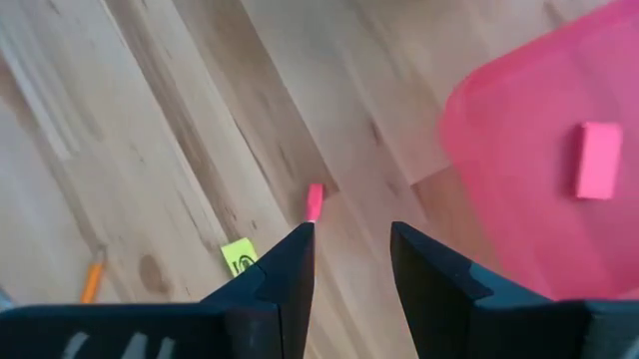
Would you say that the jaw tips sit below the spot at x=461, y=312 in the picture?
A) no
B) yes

A

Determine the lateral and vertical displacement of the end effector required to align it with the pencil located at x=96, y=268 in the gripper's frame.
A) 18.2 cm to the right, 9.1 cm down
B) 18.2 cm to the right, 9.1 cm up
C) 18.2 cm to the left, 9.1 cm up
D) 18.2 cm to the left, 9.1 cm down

D

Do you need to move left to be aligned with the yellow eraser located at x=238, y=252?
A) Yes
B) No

A

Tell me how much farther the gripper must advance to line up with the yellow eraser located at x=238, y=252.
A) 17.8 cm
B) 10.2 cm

B

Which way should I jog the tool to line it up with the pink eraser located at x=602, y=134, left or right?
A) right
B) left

A

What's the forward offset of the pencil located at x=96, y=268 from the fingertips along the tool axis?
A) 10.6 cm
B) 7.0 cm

A

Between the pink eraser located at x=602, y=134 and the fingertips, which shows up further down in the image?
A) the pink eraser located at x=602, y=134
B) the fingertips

B

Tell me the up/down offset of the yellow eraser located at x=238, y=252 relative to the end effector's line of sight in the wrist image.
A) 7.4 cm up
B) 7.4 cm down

B

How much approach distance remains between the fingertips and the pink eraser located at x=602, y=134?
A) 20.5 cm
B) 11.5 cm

B

